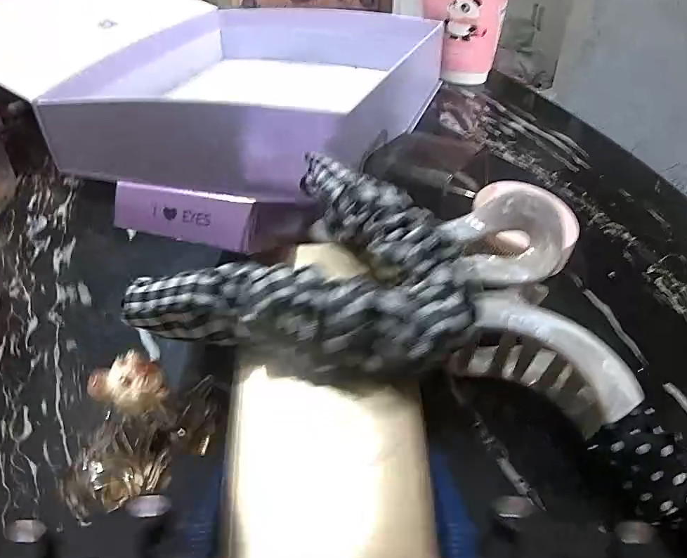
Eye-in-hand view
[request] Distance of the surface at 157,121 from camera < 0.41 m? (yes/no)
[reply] yes
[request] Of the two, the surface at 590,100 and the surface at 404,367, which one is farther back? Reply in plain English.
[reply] The surface at 590,100, I'd say.
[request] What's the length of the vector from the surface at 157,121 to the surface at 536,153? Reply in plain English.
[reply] roughly 0.234 m
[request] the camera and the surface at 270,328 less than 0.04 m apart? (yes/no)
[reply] no
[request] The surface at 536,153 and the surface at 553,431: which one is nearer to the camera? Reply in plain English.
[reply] The surface at 553,431 is closest.
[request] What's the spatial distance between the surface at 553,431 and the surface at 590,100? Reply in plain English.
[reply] Estimated: 0.811 m.
